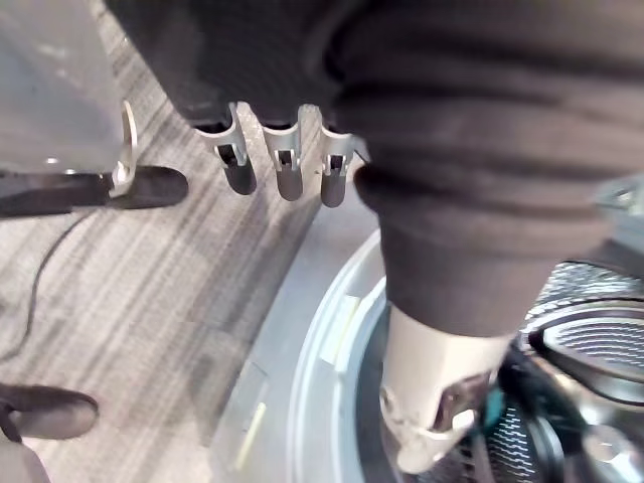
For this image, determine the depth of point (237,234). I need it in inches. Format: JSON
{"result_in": 21.9}

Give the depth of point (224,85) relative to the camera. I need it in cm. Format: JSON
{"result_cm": 7.2}

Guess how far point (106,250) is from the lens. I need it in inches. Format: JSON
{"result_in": 18.5}

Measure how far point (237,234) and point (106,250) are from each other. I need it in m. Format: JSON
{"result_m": 0.198}

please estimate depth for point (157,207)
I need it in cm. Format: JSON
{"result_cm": 49.6}

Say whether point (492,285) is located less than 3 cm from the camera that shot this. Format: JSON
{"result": false}

